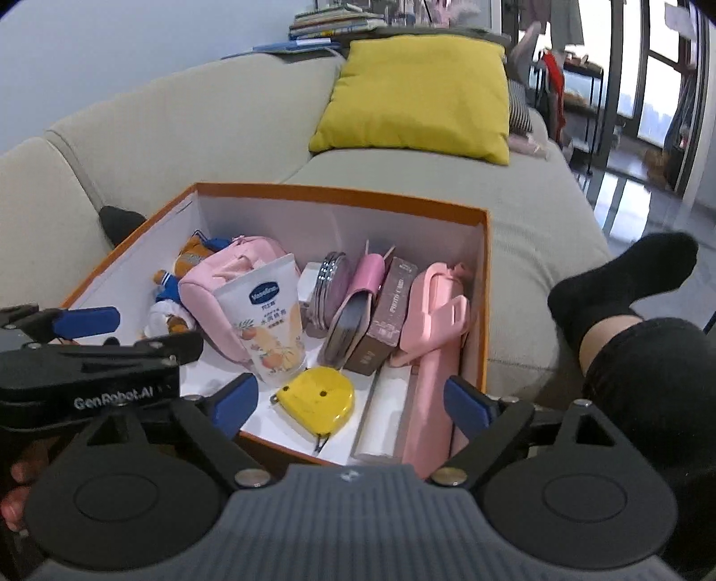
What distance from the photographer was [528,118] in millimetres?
683

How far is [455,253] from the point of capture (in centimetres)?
27.7

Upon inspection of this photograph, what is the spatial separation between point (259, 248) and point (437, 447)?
0.766 feet

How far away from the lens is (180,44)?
1.806 feet

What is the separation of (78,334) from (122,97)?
1.446 ft

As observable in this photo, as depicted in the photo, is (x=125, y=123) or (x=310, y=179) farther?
(x=310, y=179)

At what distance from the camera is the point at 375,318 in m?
0.24

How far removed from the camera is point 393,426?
217 mm

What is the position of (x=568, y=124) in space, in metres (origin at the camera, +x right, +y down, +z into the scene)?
(1.474, -1.210, 1.698)

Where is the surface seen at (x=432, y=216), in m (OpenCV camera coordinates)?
(0.066, -0.070, 0.264)

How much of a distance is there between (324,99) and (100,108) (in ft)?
1.89

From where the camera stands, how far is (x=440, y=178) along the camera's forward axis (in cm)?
55.6

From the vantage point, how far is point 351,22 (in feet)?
2.73

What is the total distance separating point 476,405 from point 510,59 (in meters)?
1.59

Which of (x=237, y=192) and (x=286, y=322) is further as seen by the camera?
(x=237, y=192)

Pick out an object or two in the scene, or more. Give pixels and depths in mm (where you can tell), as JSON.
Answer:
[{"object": "yellow tape measure", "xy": [315, 400], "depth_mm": 236}, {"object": "pink pouch", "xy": [210, 286]}, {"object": "yellow cushion", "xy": [420, 93], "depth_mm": 641}, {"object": "round compact", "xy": [329, 286], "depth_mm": 278}, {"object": "Vaseline tube", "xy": [268, 322], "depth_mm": 222}, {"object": "brown box", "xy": [389, 313], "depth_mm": 246}]

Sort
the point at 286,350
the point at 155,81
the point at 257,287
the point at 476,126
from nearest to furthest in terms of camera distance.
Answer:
the point at 257,287, the point at 286,350, the point at 155,81, the point at 476,126

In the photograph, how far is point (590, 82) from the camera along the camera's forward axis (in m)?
1.42
